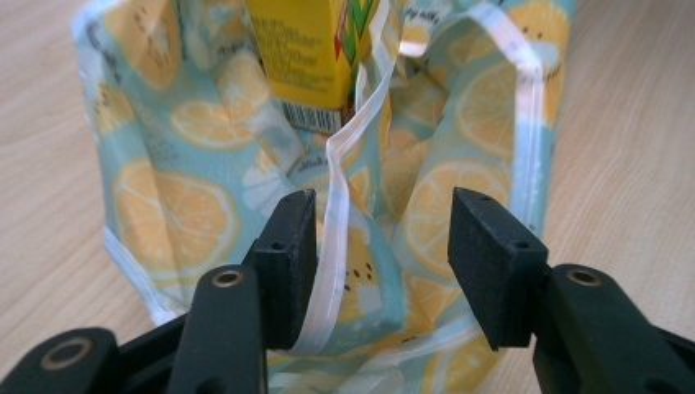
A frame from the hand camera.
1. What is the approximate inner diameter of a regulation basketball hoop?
About 46 centimetres (18 inches)
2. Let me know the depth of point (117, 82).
15.0 cm.
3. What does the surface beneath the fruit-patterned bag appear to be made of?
Wood or wood-effect laminate
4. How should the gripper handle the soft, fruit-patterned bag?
It should grasp the bag firmly by its edge and lift slowly so that the contents do not spill.
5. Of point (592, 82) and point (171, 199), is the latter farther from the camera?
No.
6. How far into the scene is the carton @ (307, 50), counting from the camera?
15.9 cm.
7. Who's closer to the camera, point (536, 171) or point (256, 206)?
Point (536, 171).
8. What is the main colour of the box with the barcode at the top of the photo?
The box is mainly yellow.
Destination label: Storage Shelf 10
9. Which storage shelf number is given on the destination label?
The destination label gives storage shelf number 10.
